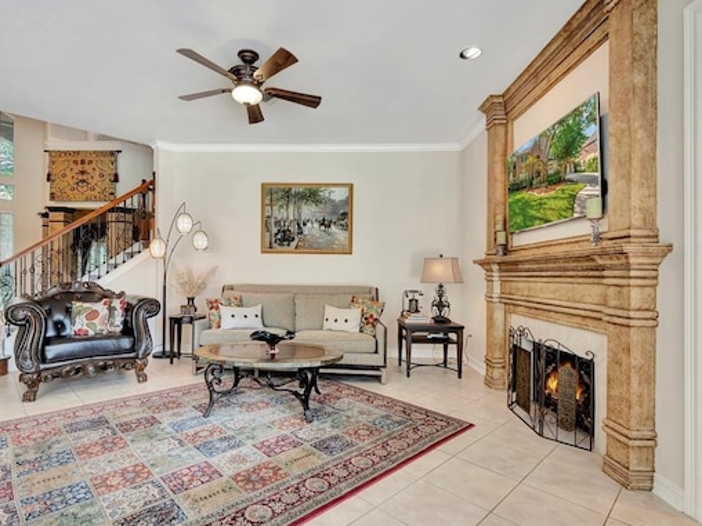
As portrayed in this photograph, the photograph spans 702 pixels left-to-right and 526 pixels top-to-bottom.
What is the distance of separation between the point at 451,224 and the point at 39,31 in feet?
15.1

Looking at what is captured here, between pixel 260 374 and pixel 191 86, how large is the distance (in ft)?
9.71

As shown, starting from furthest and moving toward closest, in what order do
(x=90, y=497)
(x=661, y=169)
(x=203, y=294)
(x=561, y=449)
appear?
(x=203, y=294) > (x=561, y=449) > (x=661, y=169) > (x=90, y=497)

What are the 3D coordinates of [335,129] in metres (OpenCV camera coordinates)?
(-0.22, -1.63, 4.59)

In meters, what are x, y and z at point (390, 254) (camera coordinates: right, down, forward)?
(0.51, -0.11, 5.20)

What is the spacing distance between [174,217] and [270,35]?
10.5 ft

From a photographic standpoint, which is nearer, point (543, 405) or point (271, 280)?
point (543, 405)

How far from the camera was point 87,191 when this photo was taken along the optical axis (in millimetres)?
6927

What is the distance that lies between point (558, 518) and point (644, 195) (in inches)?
66.4

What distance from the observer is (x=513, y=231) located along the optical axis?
3576 mm

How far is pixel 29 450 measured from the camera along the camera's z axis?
2.14 meters

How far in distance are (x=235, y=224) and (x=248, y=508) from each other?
4047mm

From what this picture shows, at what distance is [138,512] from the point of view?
64.3 inches

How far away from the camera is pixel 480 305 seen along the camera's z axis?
4.42 m

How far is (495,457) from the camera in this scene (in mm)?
2401

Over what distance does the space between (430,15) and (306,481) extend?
9.94 feet

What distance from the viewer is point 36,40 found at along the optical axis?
8.69ft

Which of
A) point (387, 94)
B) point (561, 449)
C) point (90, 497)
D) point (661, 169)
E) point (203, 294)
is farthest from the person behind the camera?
point (203, 294)

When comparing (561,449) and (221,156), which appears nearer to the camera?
(561,449)

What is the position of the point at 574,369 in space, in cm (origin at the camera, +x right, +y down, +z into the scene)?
(155, 75, 276)

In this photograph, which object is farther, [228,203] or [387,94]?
[228,203]

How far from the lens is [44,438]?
231 cm

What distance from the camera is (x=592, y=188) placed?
8.20ft
